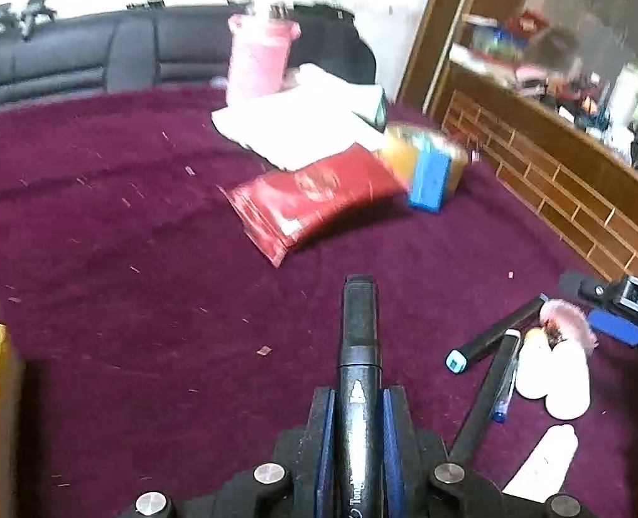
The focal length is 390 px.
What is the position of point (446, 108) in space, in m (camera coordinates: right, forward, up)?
(0.469, 1.341, 0.587)

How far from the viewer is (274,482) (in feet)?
0.226

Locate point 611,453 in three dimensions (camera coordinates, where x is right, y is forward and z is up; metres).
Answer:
(0.224, 0.205, -0.144)

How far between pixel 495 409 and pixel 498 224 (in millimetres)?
282

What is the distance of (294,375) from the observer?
0.226m

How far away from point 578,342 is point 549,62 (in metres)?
1.268

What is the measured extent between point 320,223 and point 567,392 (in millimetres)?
235

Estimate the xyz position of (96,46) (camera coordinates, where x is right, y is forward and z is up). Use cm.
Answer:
(-79.1, 104.1, 76.7)

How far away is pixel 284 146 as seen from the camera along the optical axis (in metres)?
0.452

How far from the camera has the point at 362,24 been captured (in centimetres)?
155.2

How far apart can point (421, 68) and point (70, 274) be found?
1639mm

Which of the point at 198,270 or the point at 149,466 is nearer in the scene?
the point at 149,466

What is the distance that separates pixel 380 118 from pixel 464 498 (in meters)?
0.566

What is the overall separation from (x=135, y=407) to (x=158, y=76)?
52.27 inches

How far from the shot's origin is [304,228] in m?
0.316

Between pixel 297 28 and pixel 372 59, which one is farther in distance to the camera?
pixel 372 59

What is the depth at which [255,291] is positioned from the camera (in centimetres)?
27.5

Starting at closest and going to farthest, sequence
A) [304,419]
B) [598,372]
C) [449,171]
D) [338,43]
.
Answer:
[304,419]
[598,372]
[449,171]
[338,43]

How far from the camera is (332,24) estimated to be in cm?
136.9

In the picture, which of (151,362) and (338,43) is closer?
(151,362)

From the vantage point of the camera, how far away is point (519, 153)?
100.3 centimetres

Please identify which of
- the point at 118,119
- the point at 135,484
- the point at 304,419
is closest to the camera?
the point at 135,484

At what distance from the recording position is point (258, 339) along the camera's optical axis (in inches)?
9.57
